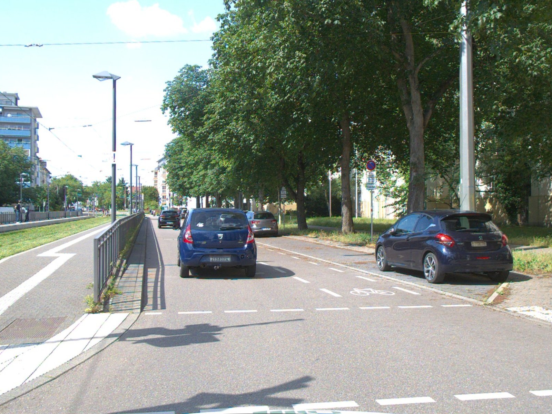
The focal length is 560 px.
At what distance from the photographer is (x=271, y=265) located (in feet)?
49.6

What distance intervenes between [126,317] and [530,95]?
17223 mm

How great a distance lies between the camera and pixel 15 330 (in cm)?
675

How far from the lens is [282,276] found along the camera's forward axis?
1266 centimetres

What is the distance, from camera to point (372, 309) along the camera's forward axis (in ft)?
27.5

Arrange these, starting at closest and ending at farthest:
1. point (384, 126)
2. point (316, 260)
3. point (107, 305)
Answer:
point (107, 305), point (316, 260), point (384, 126)

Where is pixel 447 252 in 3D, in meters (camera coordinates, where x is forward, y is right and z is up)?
(11.21, 3.43, -0.86)

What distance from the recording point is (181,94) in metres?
31.2

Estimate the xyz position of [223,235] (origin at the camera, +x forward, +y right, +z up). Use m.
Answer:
(11.54, -1.09, -0.56)

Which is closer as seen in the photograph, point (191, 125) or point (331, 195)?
point (191, 125)

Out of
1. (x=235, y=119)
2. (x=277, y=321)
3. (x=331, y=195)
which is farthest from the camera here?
(x=331, y=195)

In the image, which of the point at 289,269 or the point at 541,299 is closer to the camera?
the point at 541,299

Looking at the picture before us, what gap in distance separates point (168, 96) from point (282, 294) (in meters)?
23.8

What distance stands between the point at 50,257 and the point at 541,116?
1786 centimetres

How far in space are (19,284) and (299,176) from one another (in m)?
27.3

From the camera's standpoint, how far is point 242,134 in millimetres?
29915

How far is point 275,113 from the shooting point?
2654 centimetres

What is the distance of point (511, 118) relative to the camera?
21.5 meters

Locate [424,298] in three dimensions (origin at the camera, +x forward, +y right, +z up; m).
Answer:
(9.47, 2.50, -1.47)

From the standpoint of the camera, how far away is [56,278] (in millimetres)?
10601

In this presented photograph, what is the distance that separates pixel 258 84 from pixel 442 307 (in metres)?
13.4

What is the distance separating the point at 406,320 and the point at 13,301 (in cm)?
588

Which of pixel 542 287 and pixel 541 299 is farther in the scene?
pixel 542 287
